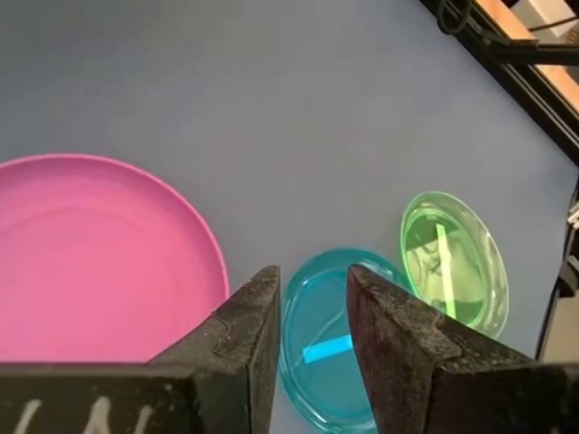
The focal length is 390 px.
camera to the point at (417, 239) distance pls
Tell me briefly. The camera sees the point at (417, 239) at a depth of 15.4 in.
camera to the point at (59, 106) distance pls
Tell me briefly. The camera sees the point at (59, 106) at a depth of 11.2 in.
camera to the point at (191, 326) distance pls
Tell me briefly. The camera sees the point at (191, 326) at a depth of 10.4 in.
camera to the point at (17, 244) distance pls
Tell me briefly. The camera sees the point at (17, 244) at a depth of 9.3 in.
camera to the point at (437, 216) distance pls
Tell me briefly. The camera sees the point at (437, 216) at a depth of 16.2 in.
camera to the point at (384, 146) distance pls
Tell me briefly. The camera sees the point at (384, 146) at a depth of 16.4 in.
